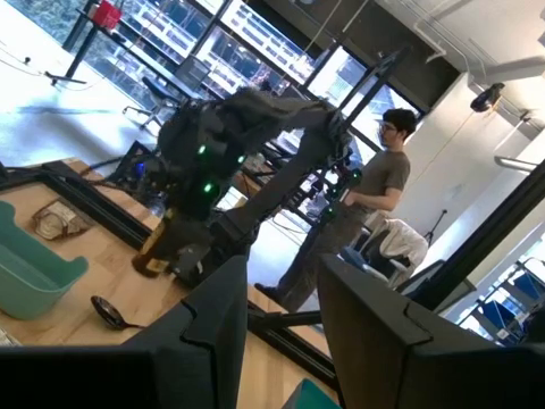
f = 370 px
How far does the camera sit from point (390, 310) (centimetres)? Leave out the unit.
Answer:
7.1
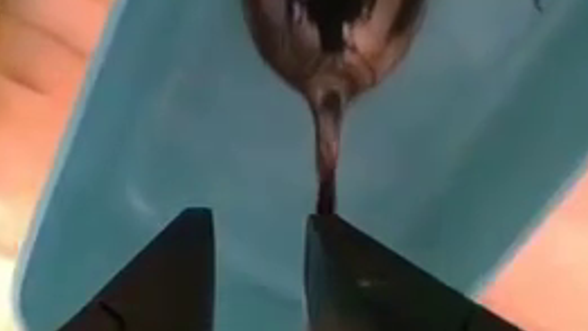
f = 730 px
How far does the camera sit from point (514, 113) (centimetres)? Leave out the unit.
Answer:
18.9
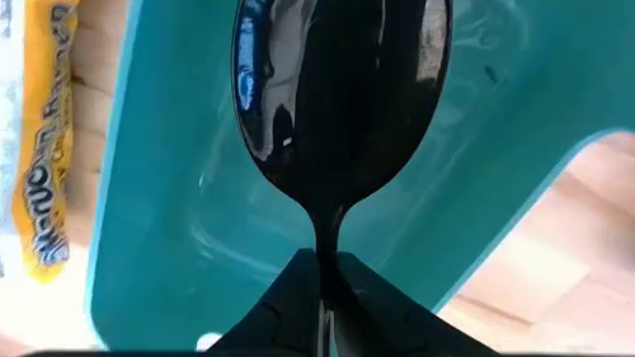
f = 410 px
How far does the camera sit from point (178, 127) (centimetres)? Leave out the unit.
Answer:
12.6
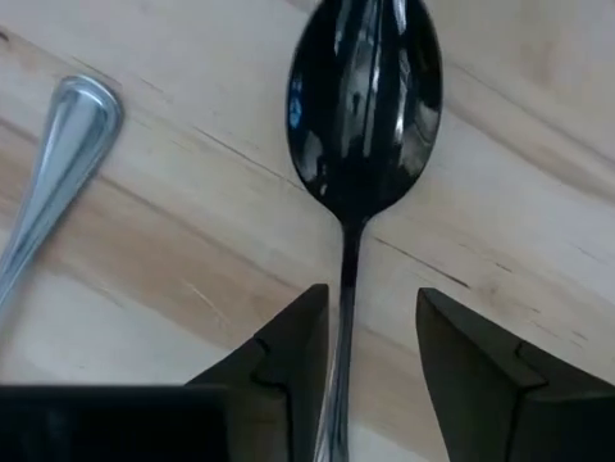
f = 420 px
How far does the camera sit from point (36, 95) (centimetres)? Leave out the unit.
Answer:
13.9
